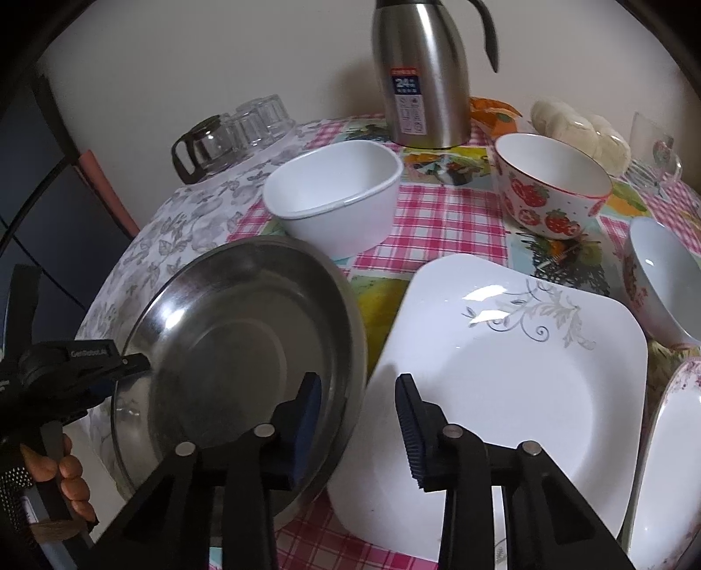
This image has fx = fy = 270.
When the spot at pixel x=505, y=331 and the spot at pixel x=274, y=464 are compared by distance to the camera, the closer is the spot at pixel x=274, y=464.
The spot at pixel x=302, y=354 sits 177 millimeters from the camera.
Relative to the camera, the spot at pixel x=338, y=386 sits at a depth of 150 millimeters.
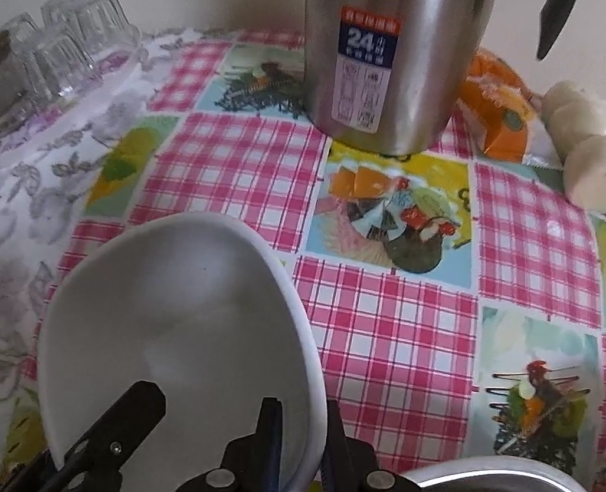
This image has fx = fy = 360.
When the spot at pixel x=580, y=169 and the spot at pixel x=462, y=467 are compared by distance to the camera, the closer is the spot at pixel x=462, y=467.
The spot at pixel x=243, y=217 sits 242 millimeters from the camera.
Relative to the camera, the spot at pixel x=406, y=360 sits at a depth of 199 millimeters.
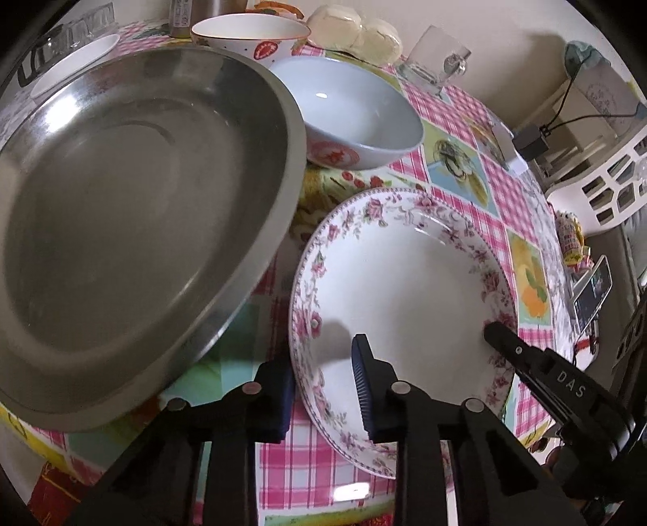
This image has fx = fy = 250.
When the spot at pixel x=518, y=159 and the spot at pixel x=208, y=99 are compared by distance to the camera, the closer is the spot at pixel x=208, y=99.
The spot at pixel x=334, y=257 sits 138 millimeters from the camera.
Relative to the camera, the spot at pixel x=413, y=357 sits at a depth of 146 millimeters.
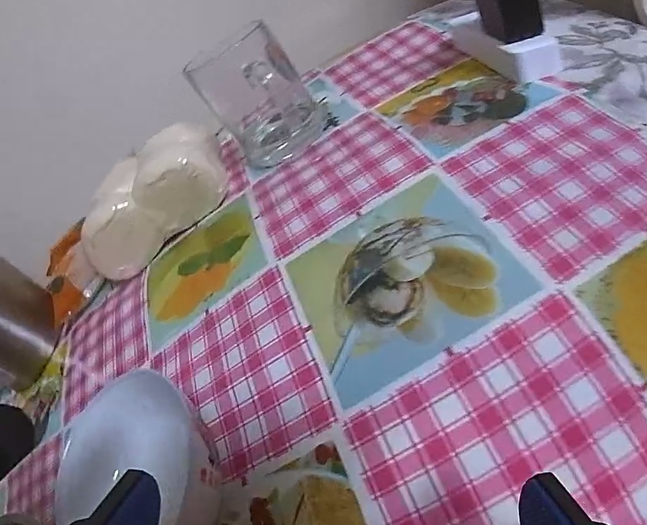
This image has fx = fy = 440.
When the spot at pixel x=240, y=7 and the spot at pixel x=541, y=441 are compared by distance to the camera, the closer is the spot at pixel x=541, y=441.
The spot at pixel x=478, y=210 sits 238 millimeters from the camera.
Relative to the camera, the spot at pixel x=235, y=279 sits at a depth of 302 millimeters.
